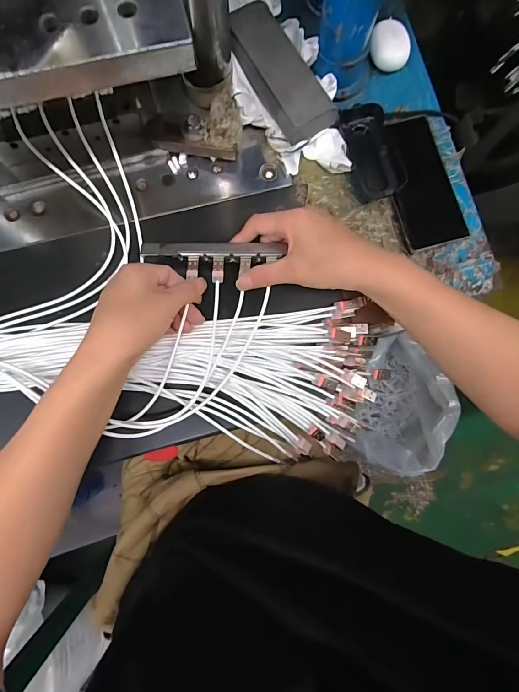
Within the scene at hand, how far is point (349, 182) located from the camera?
0.424 metres

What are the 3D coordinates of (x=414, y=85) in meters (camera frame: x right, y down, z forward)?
(0.193, -0.325, 0.444)

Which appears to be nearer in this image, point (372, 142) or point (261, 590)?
point (261, 590)

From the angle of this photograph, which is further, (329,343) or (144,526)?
(144,526)

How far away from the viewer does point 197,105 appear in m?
0.426

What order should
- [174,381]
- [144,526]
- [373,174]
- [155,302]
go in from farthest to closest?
1. [144,526]
2. [373,174]
3. [174,381]
4. [155,302]

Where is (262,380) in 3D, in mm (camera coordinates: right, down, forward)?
(3, 37, 386)

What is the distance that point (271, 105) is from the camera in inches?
15.36

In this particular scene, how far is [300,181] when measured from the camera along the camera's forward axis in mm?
424

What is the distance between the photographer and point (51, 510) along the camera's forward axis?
0.295m

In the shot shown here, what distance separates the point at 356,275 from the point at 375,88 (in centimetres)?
27.7

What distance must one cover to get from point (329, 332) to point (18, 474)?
0.304m

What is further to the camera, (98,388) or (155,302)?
(155,302)

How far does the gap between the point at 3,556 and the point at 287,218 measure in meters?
0.364

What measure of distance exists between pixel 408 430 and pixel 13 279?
98.5 cm

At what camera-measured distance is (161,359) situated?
0.381 m

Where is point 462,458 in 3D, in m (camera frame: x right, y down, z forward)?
(0.703, 0.390, 1.239)

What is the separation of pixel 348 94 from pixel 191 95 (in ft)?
0.617

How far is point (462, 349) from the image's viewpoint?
33.8cm

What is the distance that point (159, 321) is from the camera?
330mm

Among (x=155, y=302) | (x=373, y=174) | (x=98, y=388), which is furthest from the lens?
(x=373, y=174)

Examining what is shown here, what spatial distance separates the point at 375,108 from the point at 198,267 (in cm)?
27.3

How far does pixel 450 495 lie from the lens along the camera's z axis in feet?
4.134
